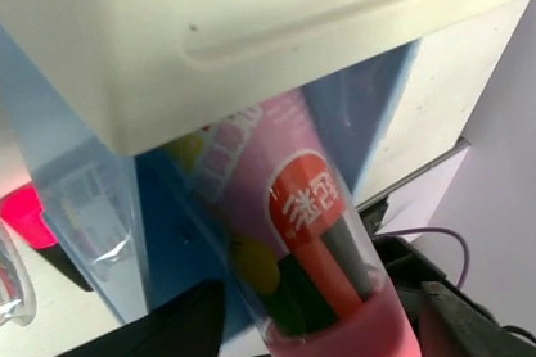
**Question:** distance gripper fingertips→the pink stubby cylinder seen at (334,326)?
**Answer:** 2.1 cm

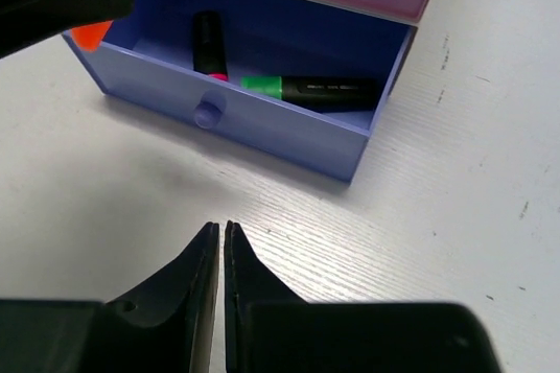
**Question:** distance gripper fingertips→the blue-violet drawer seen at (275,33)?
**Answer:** 26.2 cm

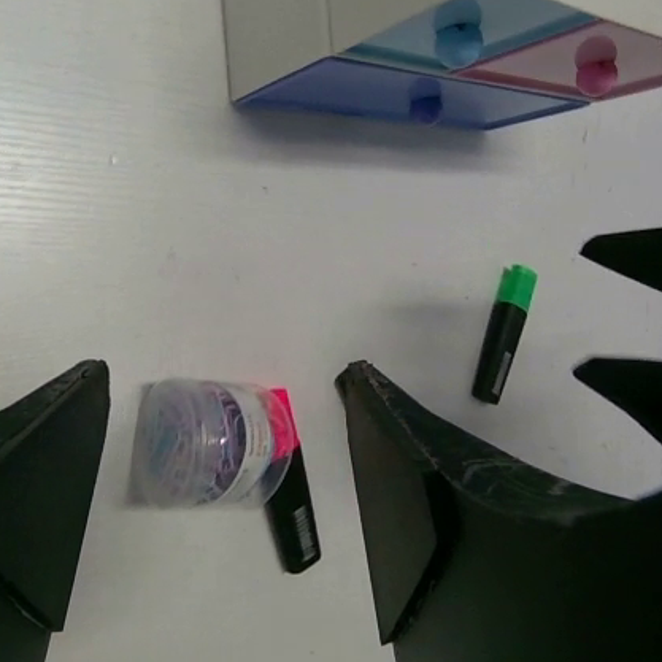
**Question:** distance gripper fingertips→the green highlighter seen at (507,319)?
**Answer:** 36.3 cm

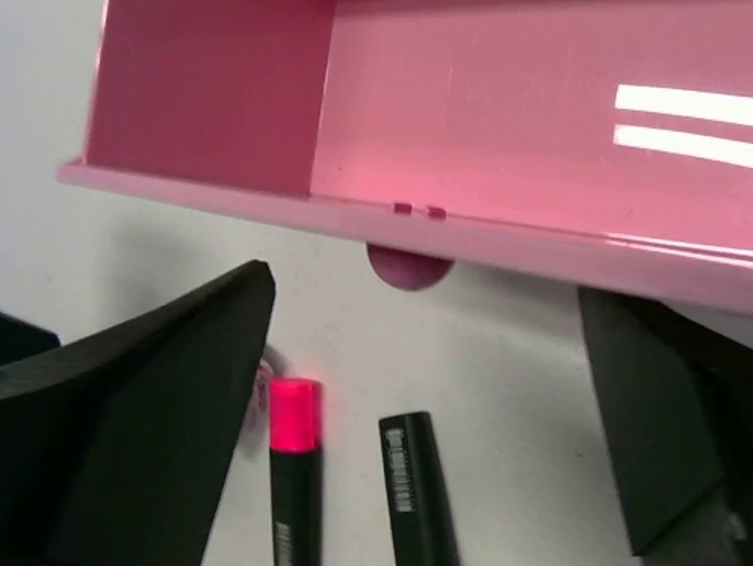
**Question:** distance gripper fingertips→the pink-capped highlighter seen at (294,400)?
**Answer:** 17.1 cm

